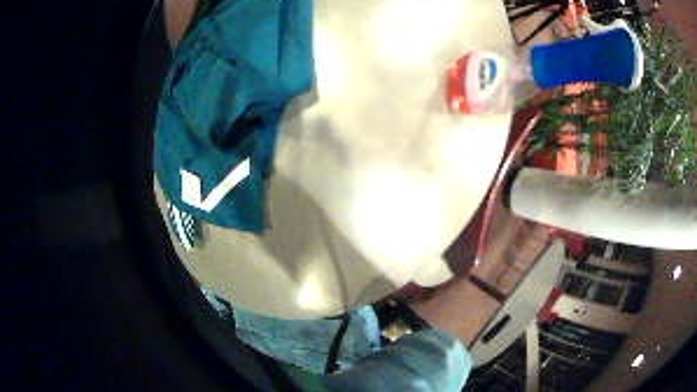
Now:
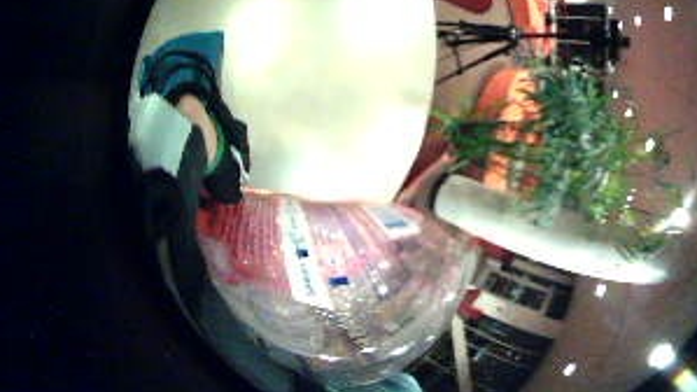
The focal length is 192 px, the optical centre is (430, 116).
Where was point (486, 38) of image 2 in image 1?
[541, 4]
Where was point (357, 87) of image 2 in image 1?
[458, 41]
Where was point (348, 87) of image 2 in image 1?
[450, 40]
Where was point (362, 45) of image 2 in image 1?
[451, 6]
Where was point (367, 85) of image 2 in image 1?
[465, 39]
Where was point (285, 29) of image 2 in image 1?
out of view
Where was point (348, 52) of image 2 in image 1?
[442, 11]
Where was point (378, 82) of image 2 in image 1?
[474, 38]
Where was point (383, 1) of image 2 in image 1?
out of view
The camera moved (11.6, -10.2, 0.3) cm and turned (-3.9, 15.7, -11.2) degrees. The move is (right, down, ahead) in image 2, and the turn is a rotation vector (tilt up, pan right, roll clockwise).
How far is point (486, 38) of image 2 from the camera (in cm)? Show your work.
Match in image 1: (541, 4)
Lens distortion: too large to triangulate
Estimated depth ~ 65.9 cm
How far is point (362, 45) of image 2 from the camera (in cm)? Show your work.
Match in image 1: (451, 6)
Lens distortion: too large to triangulate
Estimated depth ~ 31.2 cm
